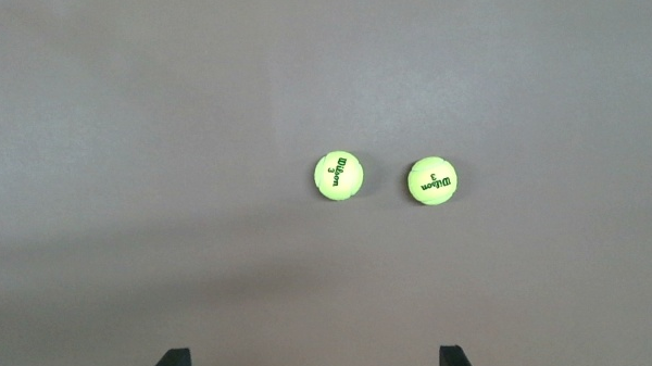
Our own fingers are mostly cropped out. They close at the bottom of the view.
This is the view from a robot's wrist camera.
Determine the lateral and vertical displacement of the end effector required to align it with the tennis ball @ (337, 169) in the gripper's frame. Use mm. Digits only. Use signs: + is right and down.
[6, -55]

